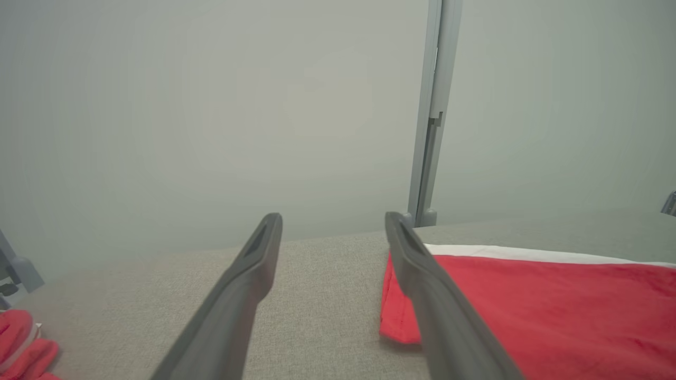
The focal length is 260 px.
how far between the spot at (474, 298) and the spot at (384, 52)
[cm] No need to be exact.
Roughly 50 centimetres in a straight line.

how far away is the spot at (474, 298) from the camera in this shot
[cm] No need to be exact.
25 centimetres or so.

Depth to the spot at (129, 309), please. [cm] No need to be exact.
Somewhere near 27 centimetres.

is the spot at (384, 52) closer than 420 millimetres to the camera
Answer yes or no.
No

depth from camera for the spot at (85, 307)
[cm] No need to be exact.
That's 27 centimetres.

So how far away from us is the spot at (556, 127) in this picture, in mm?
It's roughly 689 millimetres from the lens.

